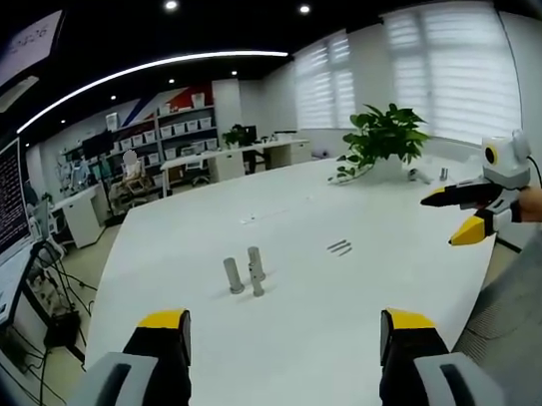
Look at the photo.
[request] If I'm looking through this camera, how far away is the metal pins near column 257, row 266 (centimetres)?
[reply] 35.9
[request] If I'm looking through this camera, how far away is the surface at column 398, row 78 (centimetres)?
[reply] 197.0
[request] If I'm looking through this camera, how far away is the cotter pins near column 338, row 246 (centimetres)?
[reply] 43.6
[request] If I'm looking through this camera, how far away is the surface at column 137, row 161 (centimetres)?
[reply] 372.3
